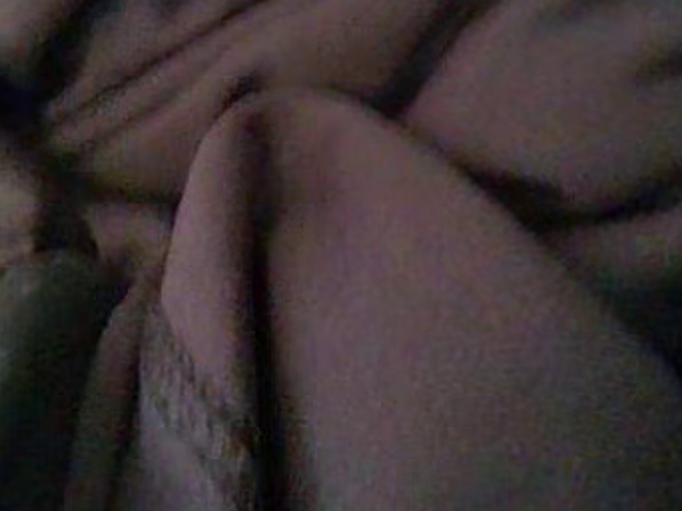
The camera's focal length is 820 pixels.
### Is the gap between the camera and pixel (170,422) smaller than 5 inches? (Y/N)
Y

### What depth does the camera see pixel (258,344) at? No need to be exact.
3 inches

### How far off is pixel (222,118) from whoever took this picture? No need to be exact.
3 inches

